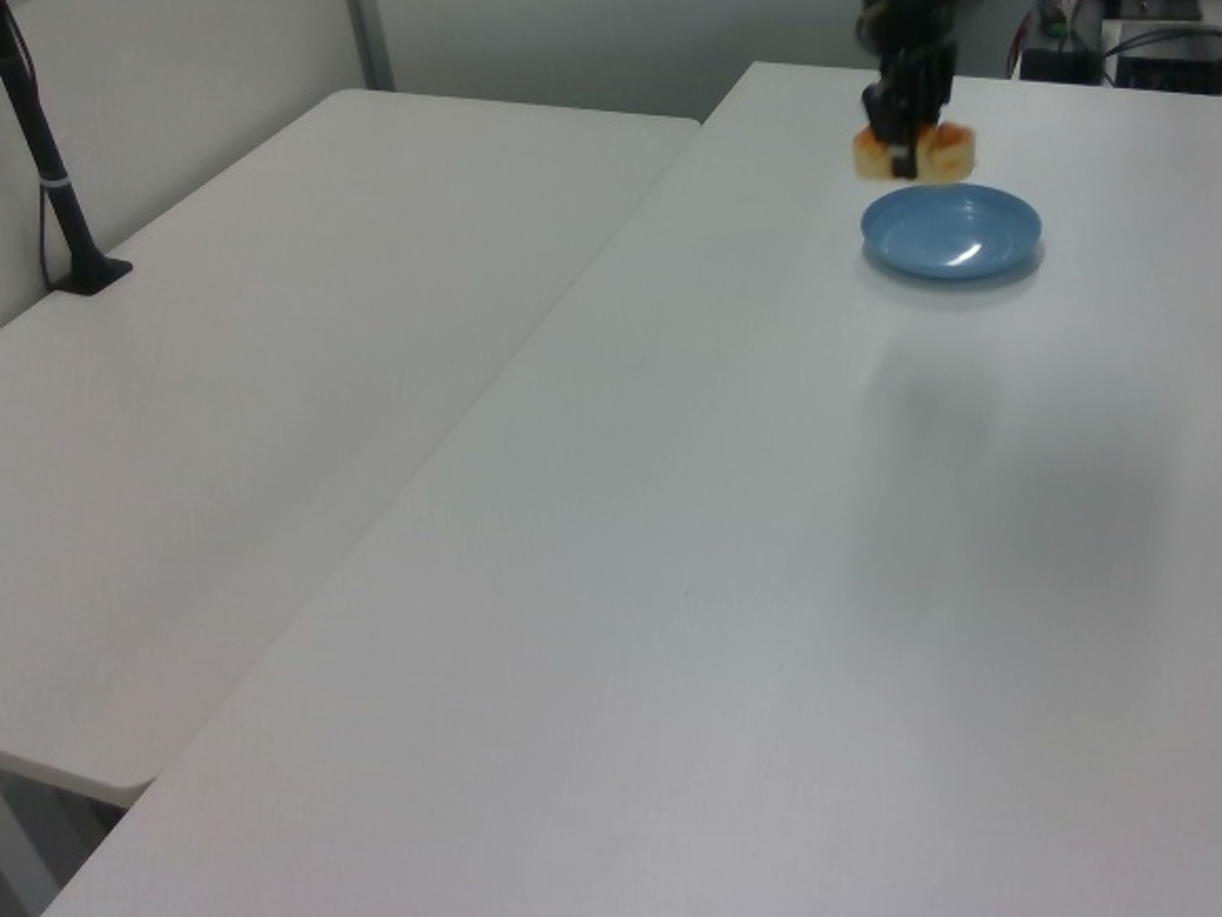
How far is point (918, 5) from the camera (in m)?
1.057
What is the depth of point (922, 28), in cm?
106.8
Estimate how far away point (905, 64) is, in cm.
109.2
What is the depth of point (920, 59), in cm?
111.3
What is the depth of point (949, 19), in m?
1.082
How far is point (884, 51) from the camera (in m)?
1.088
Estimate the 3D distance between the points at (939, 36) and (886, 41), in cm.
4.4
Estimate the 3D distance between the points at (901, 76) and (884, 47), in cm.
2.9
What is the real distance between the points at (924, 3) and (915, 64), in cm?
6.3
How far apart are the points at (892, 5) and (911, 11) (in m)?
0.017
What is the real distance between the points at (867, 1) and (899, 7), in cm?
3.3
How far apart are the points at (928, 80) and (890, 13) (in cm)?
9.2
